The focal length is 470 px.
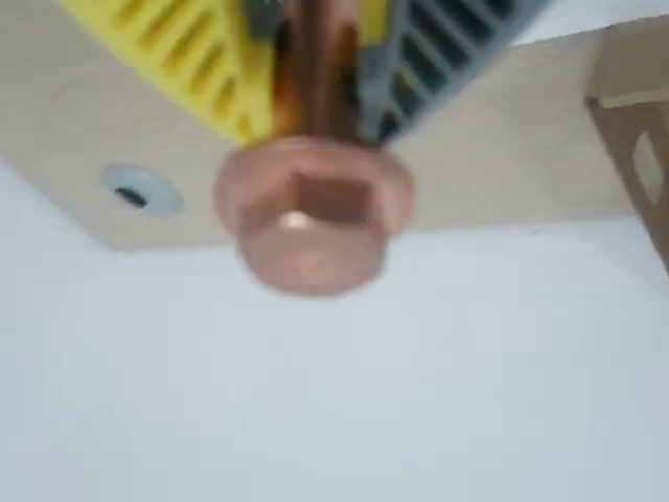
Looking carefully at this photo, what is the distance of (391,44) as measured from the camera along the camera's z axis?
0.098m

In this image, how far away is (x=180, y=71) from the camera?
0.105 meters

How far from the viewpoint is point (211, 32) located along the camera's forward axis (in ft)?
0.331

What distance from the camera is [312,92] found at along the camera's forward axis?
11.3 cm

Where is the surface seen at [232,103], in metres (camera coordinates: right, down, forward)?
(-0.025, -0.037, 0.117)

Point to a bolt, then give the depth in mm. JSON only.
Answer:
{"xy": [314, 214], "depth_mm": 97}

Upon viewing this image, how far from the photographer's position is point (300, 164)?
0.101m

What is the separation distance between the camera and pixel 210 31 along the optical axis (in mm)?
101

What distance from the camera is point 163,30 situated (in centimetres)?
10.0

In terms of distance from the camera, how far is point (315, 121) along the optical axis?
0.112 meters
